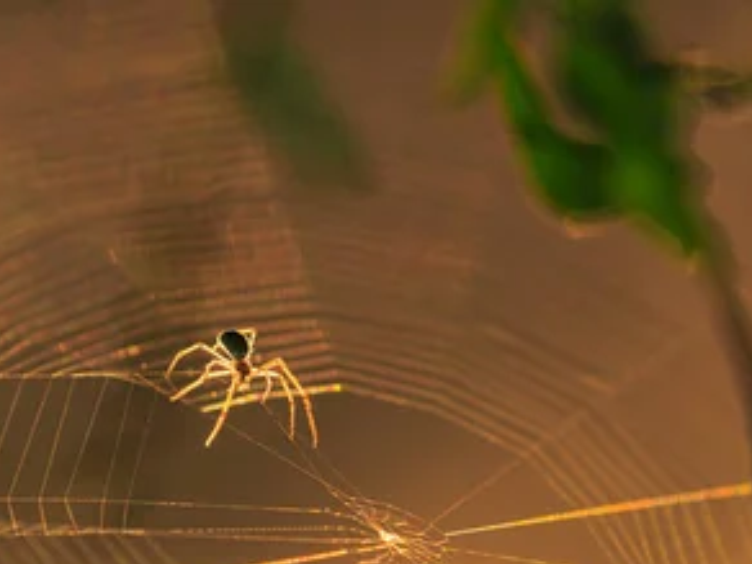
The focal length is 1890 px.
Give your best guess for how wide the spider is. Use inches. 0.6
